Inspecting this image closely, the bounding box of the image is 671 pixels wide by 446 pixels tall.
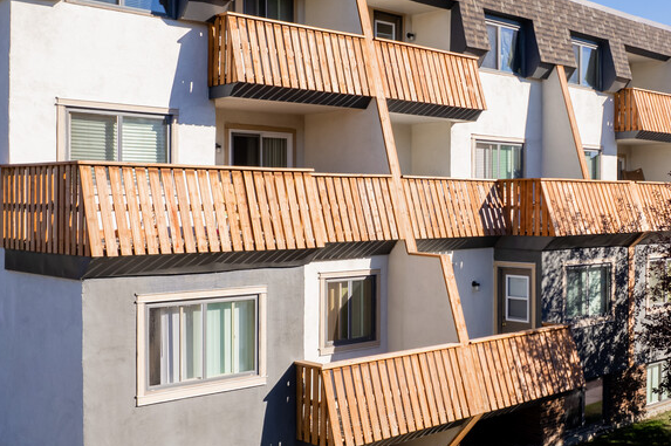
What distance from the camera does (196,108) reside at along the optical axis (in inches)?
547

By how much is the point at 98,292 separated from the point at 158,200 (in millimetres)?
1540

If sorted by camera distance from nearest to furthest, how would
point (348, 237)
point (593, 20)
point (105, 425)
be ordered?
point (105, 425) < point (348, 237) < point (593, 20)

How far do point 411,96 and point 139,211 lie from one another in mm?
7316

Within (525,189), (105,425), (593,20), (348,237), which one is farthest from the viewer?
(593,20)

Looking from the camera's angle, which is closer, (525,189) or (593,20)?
(525,189)

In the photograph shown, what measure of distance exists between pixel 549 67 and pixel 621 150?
5808mm

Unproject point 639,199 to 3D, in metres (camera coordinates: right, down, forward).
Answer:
(7.79, -0.60, 17.40)

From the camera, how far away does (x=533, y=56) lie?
1921 centimetres

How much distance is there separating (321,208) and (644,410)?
12258 mm

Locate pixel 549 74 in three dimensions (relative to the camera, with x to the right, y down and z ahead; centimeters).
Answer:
(608, -422, 1961)

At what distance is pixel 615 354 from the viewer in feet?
57.4

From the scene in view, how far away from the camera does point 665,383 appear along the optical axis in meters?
15.0

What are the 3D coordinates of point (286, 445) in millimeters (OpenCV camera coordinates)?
(-808, 3791, 12276)

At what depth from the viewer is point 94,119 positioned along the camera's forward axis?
42.5 feet

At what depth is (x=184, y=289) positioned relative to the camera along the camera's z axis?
1133cm

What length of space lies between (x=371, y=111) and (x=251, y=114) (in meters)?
2.74

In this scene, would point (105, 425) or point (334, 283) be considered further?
point (334, 283)

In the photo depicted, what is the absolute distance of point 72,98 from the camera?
41.5ft

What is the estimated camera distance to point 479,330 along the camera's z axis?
16.7 metres

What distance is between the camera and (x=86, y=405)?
1055 centimetres

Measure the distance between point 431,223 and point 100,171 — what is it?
6962 millimetres

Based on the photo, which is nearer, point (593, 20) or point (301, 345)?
point (301, 345)
